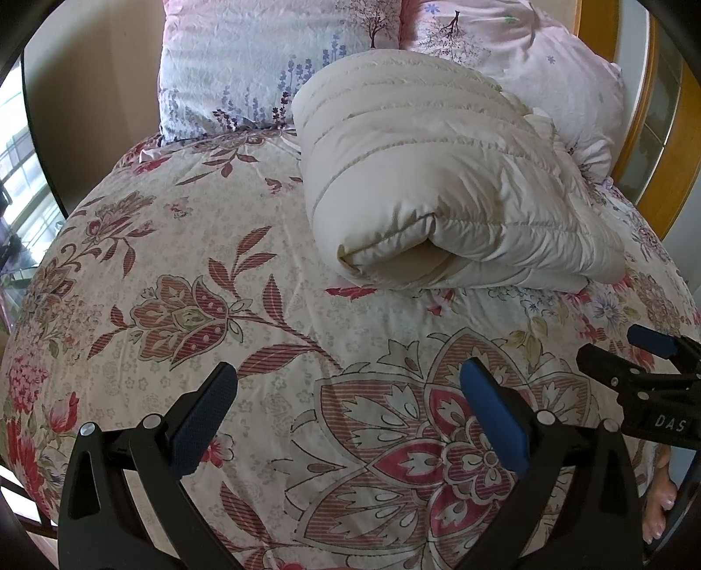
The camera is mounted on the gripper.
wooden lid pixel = No wooden lid visible.
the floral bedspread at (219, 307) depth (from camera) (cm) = 15.6
